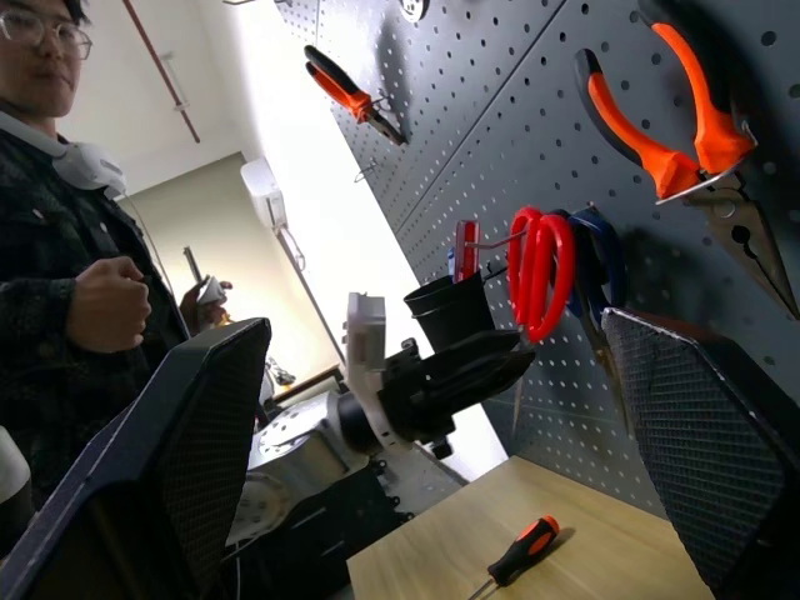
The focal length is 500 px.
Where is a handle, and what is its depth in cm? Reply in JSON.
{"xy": [673, 171], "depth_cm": 22.0}
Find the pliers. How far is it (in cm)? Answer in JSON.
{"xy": [320, 68], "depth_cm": 57.1}
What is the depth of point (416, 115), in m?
0.518
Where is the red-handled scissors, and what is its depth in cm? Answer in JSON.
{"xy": [540, 236], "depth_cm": 32.6}
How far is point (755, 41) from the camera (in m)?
0.195
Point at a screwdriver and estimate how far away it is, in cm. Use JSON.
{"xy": [520, 556], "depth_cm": 49.1}
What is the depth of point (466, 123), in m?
0.430
